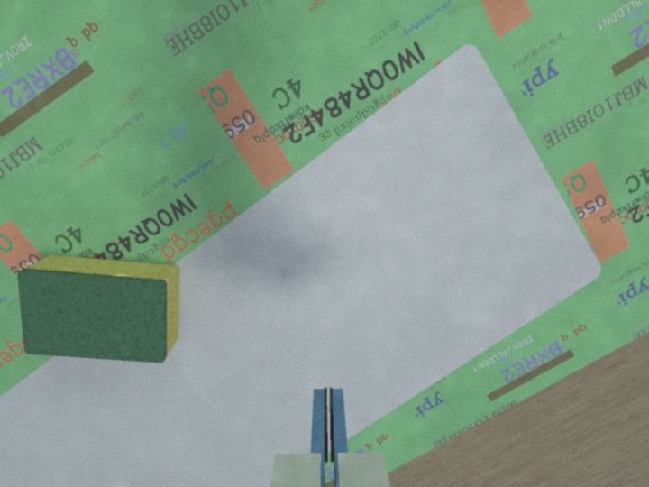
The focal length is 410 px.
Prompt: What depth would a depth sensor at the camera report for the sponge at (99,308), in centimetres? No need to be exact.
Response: 27 centimeters.

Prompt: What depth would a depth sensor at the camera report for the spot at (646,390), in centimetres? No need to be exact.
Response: 124 centimeters.

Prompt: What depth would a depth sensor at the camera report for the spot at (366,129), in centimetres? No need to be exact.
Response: 28 centimeters.

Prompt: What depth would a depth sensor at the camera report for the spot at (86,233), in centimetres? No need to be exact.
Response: 29 centimeters.

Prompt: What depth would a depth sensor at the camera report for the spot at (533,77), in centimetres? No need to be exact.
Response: 28 centimeters.

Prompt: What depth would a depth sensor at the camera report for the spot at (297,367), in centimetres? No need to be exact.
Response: 33 centimeters.

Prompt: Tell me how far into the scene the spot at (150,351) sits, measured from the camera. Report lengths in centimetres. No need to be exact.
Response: 28 centimeters.

